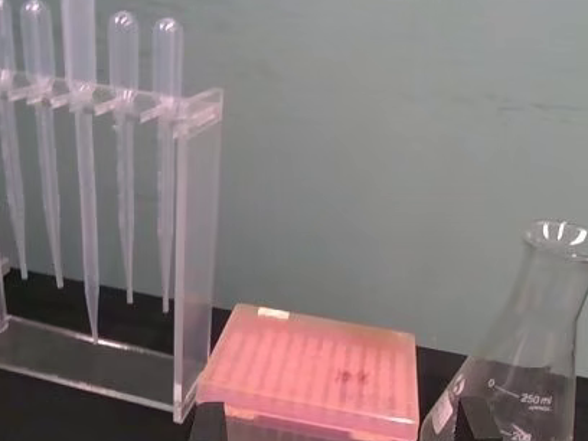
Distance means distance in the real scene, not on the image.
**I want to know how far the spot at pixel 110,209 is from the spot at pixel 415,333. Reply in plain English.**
The Euclidean distance from the spot at pixel 110,209 to the spot at pixel 415,333 measures 44.5 cm.

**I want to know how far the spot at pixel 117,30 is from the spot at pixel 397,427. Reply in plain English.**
The Euclidean distance from the spot at pixel 117,30 to the spot at pixel 397,427 measures 23.5 cm.

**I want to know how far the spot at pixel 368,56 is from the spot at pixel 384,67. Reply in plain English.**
The Euclidean distance from the spot at pixel 368,56 to the spot at pixel 384,67 measures 2.1 cm.

